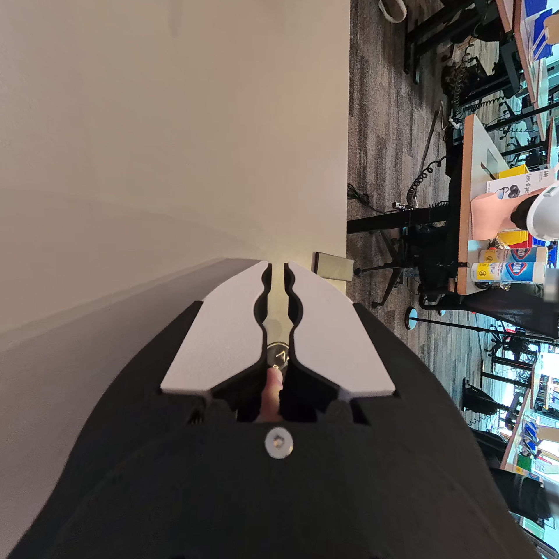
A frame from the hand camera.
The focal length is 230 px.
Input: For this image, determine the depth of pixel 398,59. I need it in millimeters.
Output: 2101 millimeters
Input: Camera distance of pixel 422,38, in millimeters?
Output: 2328 millimeters
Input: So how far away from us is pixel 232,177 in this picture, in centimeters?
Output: 14.1 centimeters
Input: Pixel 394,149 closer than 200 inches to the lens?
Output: yes
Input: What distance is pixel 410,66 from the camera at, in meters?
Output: 2.170 meters
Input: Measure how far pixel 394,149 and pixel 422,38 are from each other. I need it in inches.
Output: 50.9 inches
